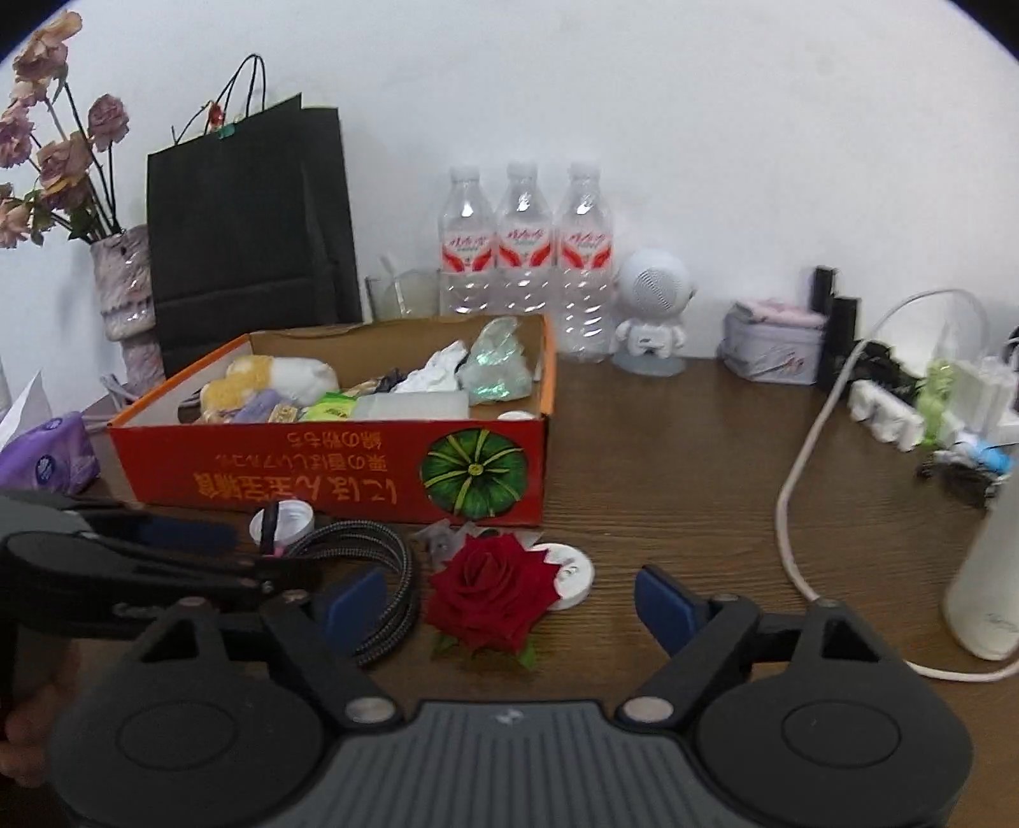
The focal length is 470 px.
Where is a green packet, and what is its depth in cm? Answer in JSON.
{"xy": [334, 406], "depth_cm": 36.5}
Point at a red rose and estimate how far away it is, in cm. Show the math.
Position in the image: (497, 588)
Edges: (447, 564), (535, 621)
Size in the image = √((535 − 447)² + (621 − 564)²) = 105 px
Real size ≈ 4.5 cm
Depth = focal length × real size / size in the image = 470 × 4.5 / 105 = 20.1 cm
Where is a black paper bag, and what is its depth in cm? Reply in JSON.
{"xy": [249, 205], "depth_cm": 39.2}
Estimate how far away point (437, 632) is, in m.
0.208
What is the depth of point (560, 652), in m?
0.197
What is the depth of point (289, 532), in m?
0.243
